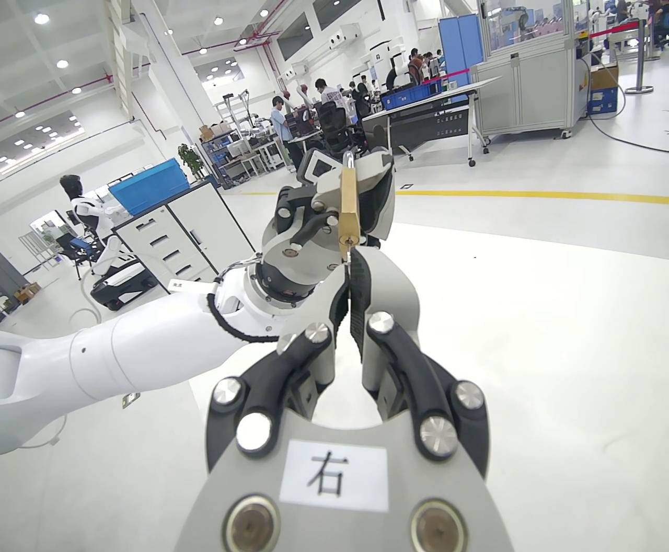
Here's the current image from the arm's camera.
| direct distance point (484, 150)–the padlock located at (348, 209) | 3210 mm |
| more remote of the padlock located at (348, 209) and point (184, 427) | point (184, 427) |
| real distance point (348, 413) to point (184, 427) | 1543 mm |
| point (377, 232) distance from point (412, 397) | 113 mm |
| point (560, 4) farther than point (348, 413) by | 1372 mm |
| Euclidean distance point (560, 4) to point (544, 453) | 3036 mm |
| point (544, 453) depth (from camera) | 223 mm |
